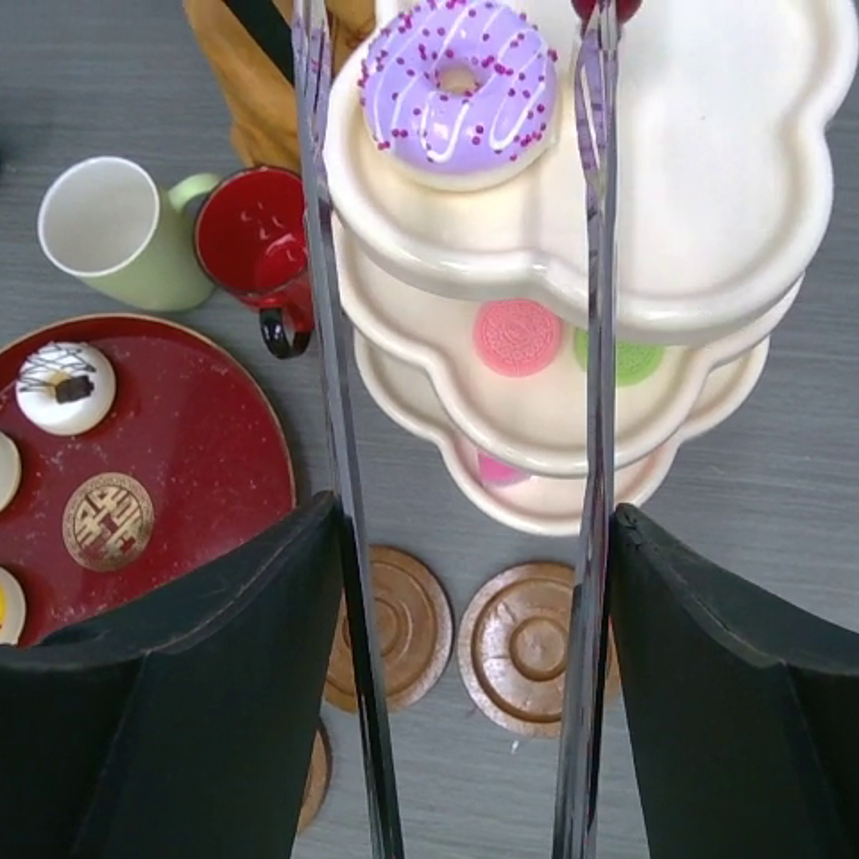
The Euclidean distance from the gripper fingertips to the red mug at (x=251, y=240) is 414 mm.
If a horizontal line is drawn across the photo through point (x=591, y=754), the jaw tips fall above it.
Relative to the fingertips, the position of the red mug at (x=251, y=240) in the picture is higher.
